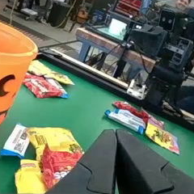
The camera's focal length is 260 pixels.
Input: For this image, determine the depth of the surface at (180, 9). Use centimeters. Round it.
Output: 66 centimeters
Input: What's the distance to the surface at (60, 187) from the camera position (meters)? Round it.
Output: 0.06 meters
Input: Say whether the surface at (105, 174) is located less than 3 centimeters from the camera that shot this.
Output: No
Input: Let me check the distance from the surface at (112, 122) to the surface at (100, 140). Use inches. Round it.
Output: 19 inches
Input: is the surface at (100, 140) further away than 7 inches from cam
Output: No
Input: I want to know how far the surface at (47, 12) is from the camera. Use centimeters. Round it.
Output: 543 centimeters
